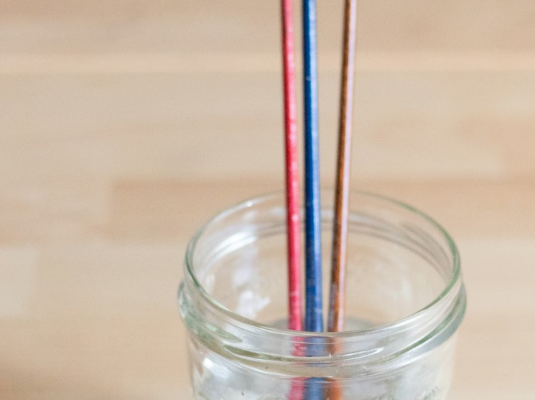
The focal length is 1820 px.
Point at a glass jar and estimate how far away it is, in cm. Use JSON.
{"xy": [321, 396], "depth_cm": 50.1}
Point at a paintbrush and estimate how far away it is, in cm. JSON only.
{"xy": [342, 251], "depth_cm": 50.6}
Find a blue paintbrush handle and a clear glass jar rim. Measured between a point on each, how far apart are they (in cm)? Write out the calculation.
Blue paintbrush handle: pixel (311, 160), depth ≈ 49.9 cm
Clear glass jar rim: pixel (343, 334), depth ≈ 48.7 cm
Gap in the image plane ≈ 4.9 cm
Depth gap = 49.9 - 48.7 = 1.2 cm
Distance = sqrt(gap in the image plane^2 + depth gap^2) = sqrt(4.9^2 + 1.2^2) = 5.0 cm
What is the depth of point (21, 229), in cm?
68.6
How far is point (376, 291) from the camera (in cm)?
57.3
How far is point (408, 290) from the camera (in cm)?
56.3
